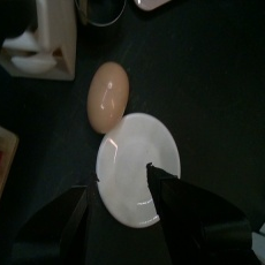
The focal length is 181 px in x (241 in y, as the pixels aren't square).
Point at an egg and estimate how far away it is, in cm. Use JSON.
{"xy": [108, 94], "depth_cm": 19.1}
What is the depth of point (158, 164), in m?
0.223
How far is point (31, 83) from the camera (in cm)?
22.6
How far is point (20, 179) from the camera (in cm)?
21.6
